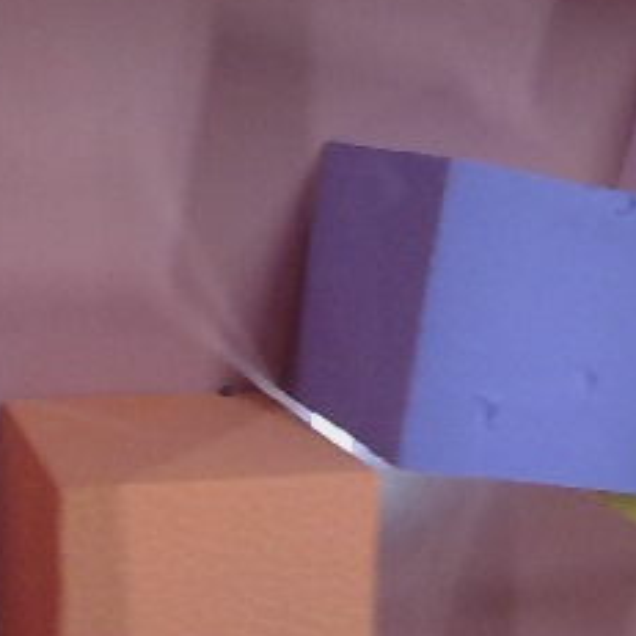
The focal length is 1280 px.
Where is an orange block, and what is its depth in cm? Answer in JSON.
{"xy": [191, 535], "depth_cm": 22.5}
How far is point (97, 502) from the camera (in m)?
0.220
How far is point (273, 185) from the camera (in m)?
0.296
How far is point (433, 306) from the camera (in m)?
0.251
